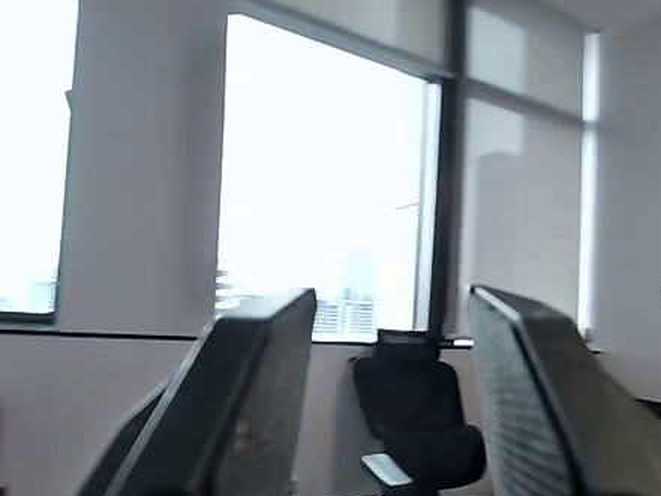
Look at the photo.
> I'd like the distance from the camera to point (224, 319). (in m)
0.074 metres
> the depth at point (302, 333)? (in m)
0.088 metres
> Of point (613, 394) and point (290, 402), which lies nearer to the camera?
Point (613, 394)
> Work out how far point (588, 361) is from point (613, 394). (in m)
0.006 metres
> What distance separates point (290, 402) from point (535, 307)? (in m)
0.046 metres
